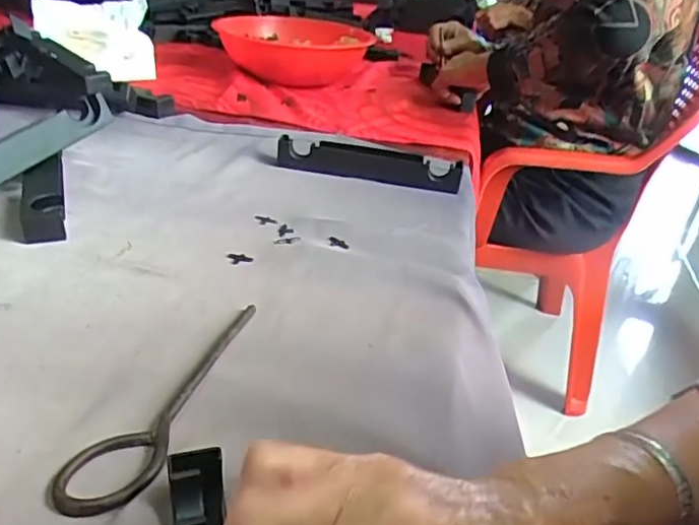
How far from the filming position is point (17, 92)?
0.701 meters

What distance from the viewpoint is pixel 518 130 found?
1001mm

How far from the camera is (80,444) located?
0.314 metres

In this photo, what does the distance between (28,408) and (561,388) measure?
1096 mm

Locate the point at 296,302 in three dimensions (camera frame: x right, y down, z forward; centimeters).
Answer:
(-3.9, 2.9, 43.7)

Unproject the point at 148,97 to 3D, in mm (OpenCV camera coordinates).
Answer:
(-243, -200, 731)

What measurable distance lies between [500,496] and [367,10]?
1.737m

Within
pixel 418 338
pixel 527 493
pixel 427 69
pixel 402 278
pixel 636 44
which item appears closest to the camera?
pixel 527 493

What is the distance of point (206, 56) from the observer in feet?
3.224

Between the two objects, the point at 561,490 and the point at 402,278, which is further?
the point at 402,278

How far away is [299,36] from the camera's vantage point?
102.4 centimetres

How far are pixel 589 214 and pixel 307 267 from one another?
0.630 metres

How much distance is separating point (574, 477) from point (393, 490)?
91mm

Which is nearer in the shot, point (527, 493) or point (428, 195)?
point (527, 493)

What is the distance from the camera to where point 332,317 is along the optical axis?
42.6 cm

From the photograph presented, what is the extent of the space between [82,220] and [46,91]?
11.92 inches

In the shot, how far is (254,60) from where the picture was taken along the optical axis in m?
0.869

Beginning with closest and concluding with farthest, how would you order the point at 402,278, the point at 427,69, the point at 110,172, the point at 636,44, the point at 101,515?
1. the point at 101,515
2. the point at 402,278
3. the point at 110,172
4. the point at 636,44
5. the point at 427,69

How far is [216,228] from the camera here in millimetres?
527

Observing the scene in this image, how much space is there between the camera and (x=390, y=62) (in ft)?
3.680

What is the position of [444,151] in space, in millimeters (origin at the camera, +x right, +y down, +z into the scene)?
(120, -140, 762)

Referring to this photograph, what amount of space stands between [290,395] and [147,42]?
66.2cm

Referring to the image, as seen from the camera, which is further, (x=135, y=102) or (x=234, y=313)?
(x=135, y=102)
